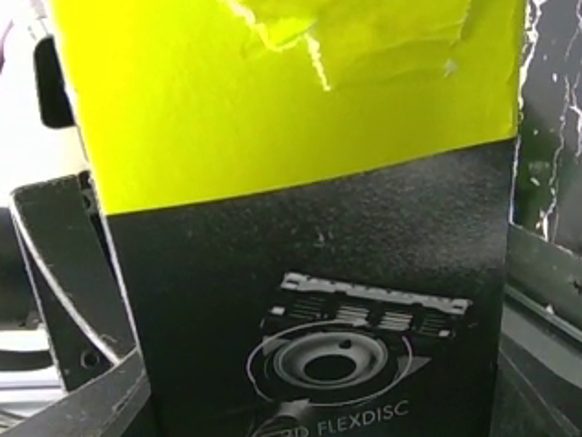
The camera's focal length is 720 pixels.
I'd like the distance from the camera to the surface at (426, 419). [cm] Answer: 10.7 cm
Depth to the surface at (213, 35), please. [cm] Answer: 7.7 cm
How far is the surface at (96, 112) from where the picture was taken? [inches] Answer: 3.2 in
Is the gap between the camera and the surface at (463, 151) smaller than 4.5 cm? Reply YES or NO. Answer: NO
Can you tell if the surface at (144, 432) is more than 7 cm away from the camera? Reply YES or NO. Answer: YES
